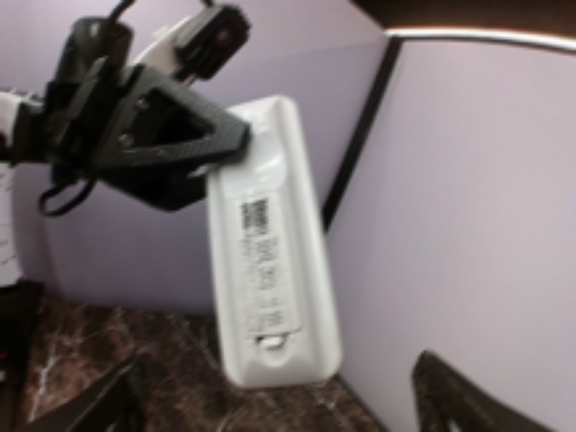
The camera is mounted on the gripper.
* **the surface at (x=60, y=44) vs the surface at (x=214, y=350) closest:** The surface at (x=60, y=44).
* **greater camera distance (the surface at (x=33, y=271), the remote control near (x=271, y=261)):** The surface at (x=33, y=271).
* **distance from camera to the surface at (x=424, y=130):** 70.8 centimetres.
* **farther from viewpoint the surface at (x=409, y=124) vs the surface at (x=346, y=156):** The surface at (x=346, y=156).
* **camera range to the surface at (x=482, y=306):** 51.3 centimetres.
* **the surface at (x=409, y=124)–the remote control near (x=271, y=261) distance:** 76.5 centimetres.
